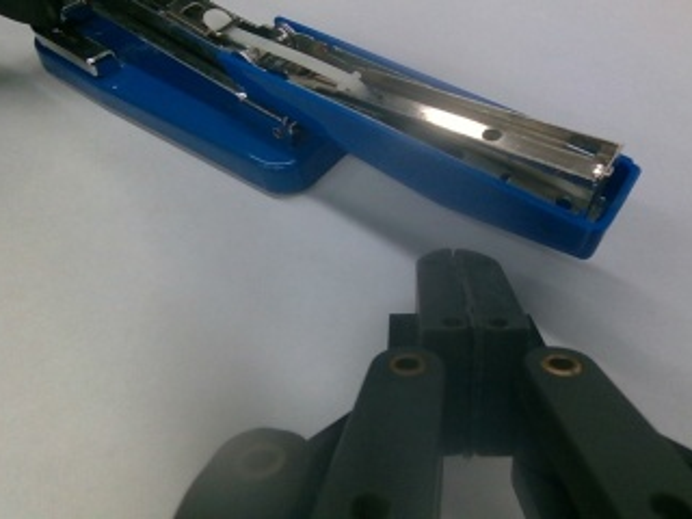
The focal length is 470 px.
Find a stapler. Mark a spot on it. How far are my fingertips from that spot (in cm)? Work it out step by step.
Where the fingertips would meet: at (449, 286), depth ~ 11.2 cm
Stapler: at (388, 120), depth ~ 11.7 cm
Ahead = object depth - fingertip depth = 11.7 - 11.2 = 0.5 cm
Right of the fingertips ~ -1.5 cm
Down from the fingertips ~ -4.1 cm
Distance = sqrt(ahead**2 + right**2 + down**2) = sqrt(0.5**2 + (-1.5)**2 + (-4.1)**2) = 4.4 cm
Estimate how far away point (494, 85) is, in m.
0.175
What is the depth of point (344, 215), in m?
0.140
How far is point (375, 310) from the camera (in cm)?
12.2
